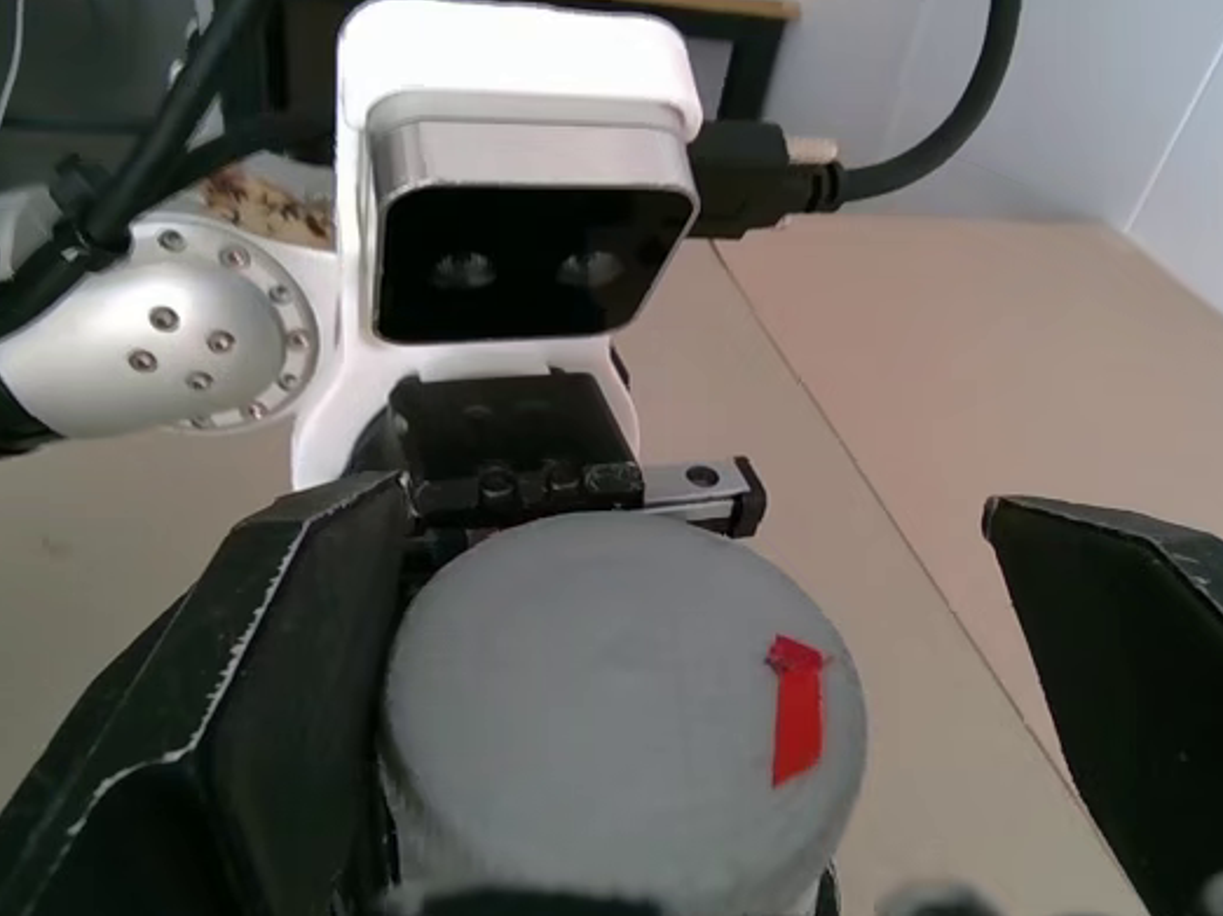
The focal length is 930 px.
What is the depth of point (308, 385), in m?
0.223
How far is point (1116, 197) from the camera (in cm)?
80.2
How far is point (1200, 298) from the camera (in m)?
0.761
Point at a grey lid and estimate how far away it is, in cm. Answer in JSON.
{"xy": [615, 706], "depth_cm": 8.5}
